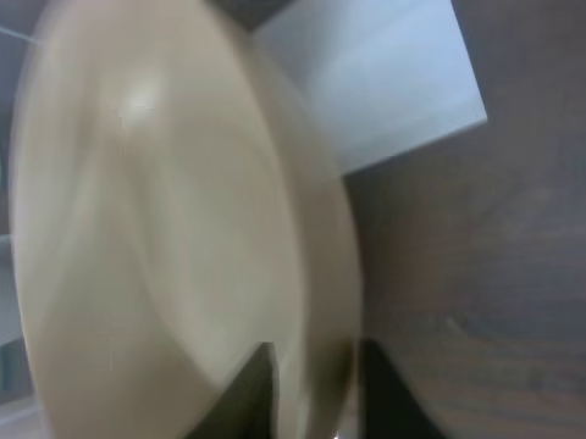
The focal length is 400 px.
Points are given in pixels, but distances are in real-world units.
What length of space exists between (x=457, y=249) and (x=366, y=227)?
3.5 cm

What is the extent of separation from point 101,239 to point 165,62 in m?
0.100

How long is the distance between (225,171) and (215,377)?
0.313 ft

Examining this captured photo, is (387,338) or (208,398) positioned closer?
(387,338)

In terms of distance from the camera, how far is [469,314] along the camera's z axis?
0.135 m

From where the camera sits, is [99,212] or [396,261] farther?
[99,212]

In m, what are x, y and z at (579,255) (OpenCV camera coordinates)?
(0.085, 0.011, 0.114)

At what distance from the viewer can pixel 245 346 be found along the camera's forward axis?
177 mm

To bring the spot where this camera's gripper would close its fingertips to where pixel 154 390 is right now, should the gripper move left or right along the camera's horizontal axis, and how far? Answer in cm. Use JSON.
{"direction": "left", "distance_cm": 6.8}

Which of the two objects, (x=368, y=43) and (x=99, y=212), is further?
(x=99, y=212)

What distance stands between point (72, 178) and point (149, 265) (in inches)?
2.38

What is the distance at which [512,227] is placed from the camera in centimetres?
12.4

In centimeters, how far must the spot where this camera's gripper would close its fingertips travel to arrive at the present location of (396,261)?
6.7

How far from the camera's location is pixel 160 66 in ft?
0.602

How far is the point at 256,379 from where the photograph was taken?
0.250 ft

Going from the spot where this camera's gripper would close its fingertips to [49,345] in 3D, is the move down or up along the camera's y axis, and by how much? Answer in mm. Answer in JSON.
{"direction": "down", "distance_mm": 28}

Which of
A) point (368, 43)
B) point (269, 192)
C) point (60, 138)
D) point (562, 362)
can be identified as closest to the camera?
point (562, 362)

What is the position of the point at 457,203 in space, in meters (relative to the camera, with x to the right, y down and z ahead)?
(0.056, -0.006, 0.133)

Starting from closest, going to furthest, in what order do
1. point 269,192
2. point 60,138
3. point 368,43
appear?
point 368,43 → point 269,192 → point 60,138

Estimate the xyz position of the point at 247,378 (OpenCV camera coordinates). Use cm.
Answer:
(-0.9, 3.1, 7.6)

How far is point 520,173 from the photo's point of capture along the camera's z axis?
120mm

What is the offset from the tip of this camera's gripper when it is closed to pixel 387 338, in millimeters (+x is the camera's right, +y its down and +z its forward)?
(34, 12, 59)

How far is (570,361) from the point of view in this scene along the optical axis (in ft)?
0.388

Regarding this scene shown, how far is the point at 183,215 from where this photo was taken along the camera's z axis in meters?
0.199

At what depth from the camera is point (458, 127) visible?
0.425 feet

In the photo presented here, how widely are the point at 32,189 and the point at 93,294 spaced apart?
0.207ft

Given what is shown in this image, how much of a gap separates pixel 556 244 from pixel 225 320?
136mm
